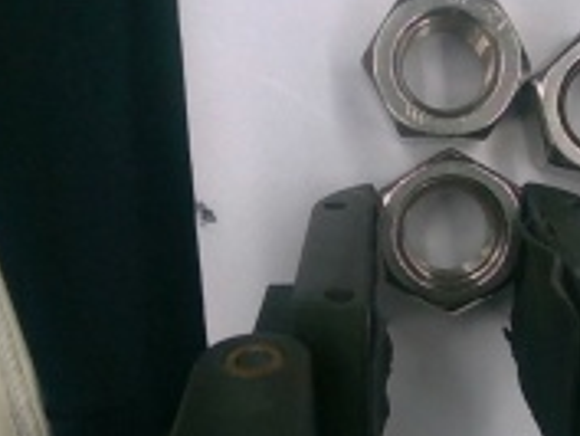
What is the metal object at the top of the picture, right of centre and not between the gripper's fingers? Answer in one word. nut
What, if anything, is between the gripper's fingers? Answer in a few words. a metal hex nut
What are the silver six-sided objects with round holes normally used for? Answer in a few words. fastening onto bolts
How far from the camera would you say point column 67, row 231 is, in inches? 6.5
